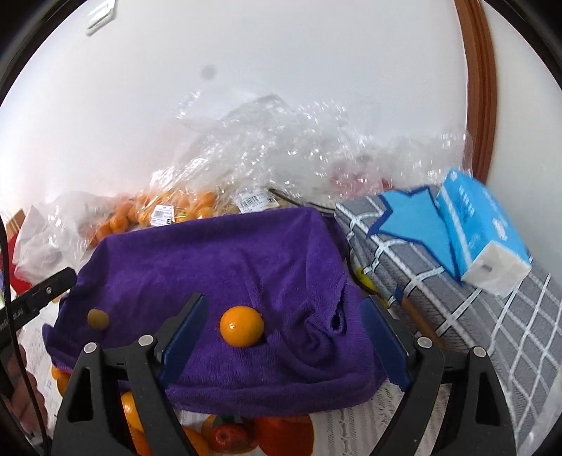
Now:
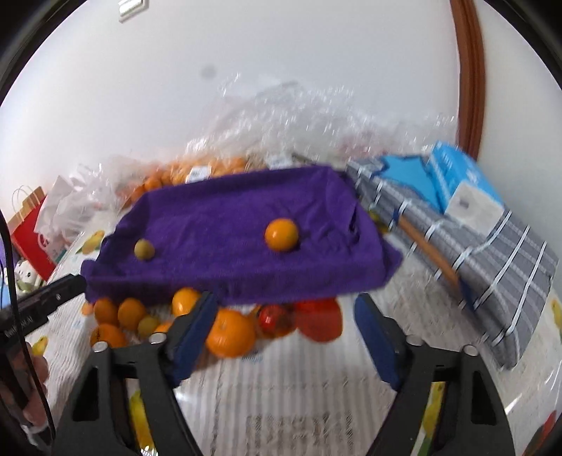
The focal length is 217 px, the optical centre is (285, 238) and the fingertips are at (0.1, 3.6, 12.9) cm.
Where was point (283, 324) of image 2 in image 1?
[241, 445]
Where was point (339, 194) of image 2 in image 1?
[323, 258]
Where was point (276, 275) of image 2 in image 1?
[231, 398]
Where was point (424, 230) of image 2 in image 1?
[437, 323]
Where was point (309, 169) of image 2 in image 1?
[288, 212]
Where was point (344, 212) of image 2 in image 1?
[327, 293]
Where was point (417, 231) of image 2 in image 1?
[427, 322]
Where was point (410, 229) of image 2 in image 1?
[418, 317]
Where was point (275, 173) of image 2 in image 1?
[245, 219]
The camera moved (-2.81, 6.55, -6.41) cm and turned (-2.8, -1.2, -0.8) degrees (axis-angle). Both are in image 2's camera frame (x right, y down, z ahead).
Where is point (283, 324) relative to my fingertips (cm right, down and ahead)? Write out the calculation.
Match in image 1: (241, 445)
Lens distortion: too large to triangulate
Depth ≈ 16.3 cm
Right of the camera ≈ -0.1 cm
Down from the camera ≈ 6.8 cm
From the fingertips = (right, down, depth) - fingertips = (-0.1, 6.8, 16.3) - (0.1, 3.6, 12.9) = (-0.2, 3.2, 3.4) cm
Between the fingers? no
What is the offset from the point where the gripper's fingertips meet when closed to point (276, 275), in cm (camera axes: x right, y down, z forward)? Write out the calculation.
Match in image 1: (231, 398)
Lens distortion: too large to triangulate
Depth ≈ 17.3 cm
Right of the camera = (x - centre x) * depth / focal length = (276 - 285) * 17.3 / 217 = -0.7 cm
Down from the camera = (y - centre y) * depth / focal length = (275 - 238) * 17.3 / 217 = 2.9 cm
From the fingertips = (right, down, depth) - fingertips = (-0.7, 2.9, 17.3) - (0.1, 3.6, 12.9) = (-0.8, -0.7, 4.4) cm
Between the fingers? no
